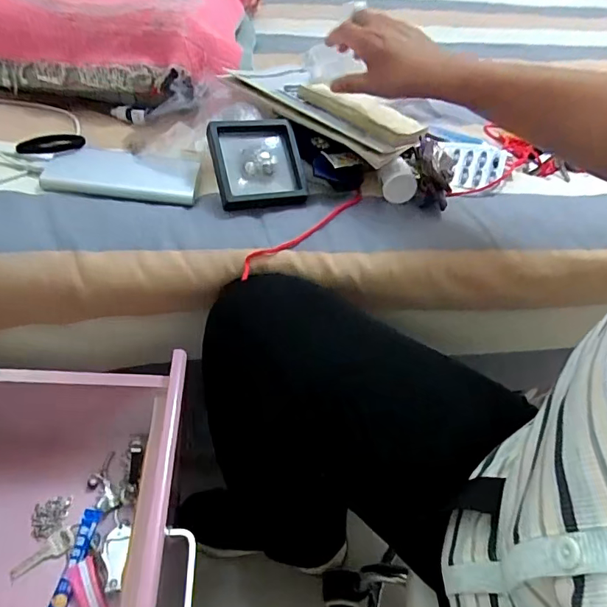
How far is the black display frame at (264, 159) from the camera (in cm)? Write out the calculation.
Opposite edges: (213, 166), (302, 166)
Physical size ~ 9.3 cm
Size in pixels = 302 - 213 = 89 px
Focal length ~ 470 px
Distance from the camera = focal length * physical size / size in pixels = 470 * 9.3 / 89 = 49.1 cm
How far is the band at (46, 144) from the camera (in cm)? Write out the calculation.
Opposite edges: (15, 146), (85, 142)
Physical size ~ 7.5 cm
Size in pixels = sqrt((85 - 15)**2 + (146 - 142)**2) = 70 px
Distance from the camera = focal length * physical size / size in pixels = 470 * 7.5 / 70 = 50.4 cm
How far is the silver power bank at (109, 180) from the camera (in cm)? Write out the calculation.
Opposite edges: (45, 165), (197, 183)
Physical size ~ 15.9 cm
Size in pixels = sqrt((197 - 45)**2 + (183 - 165)**2) = 153 px
Distance from the camera = focal length * physical size / size in pixels = 470 * 15.9 / 153 = 48.8 cm
